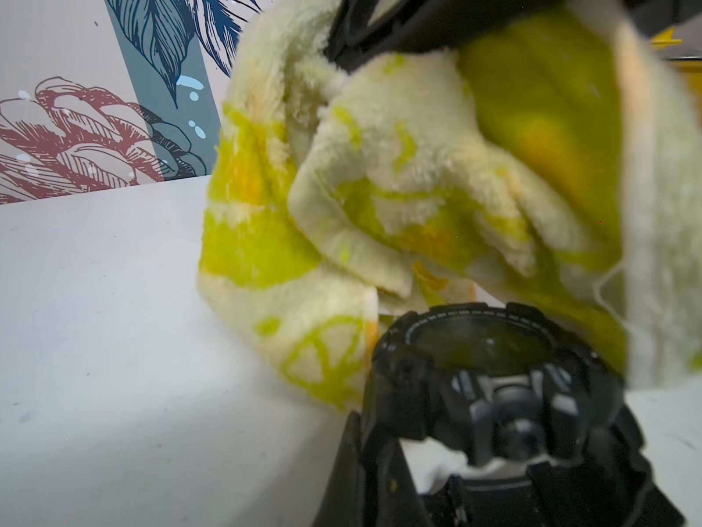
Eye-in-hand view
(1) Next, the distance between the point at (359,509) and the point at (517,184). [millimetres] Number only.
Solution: 73
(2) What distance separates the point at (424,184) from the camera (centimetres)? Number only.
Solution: 7.1
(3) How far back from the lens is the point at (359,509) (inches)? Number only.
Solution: 2.4
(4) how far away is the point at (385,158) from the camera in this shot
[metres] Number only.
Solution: 0.075
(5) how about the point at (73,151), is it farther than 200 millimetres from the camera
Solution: yes
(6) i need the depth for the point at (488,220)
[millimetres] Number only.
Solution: 68
